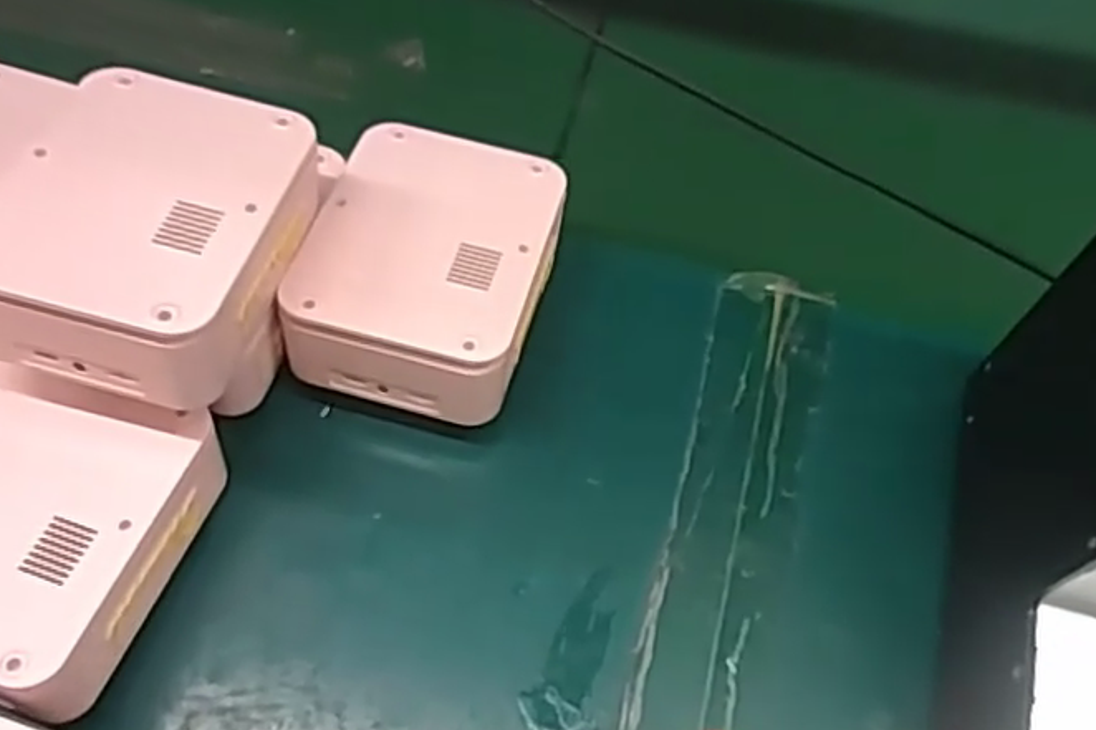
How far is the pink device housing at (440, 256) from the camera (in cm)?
46.1
